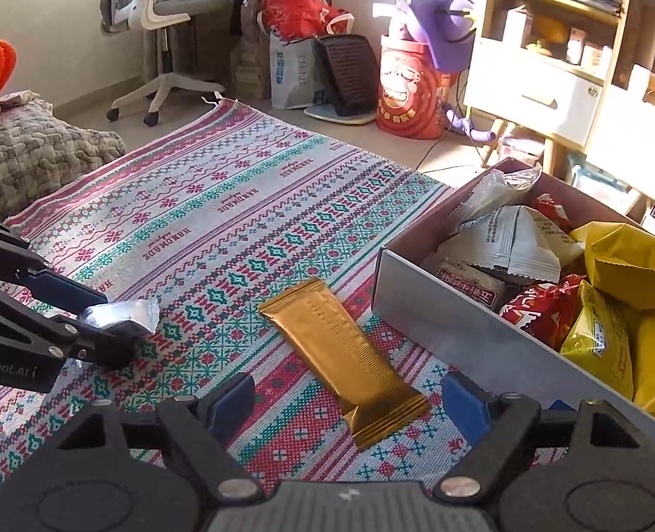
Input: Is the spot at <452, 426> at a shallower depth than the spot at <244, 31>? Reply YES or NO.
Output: YES.
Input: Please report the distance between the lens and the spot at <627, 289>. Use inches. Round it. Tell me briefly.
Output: 6 inches, roughly.
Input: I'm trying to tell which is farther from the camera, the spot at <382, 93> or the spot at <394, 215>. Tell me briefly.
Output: The spot at <382, 93> lies farther out.
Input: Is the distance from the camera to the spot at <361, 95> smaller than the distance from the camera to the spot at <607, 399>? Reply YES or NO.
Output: NO.
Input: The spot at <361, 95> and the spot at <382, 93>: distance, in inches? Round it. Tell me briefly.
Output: I get 5 inches.
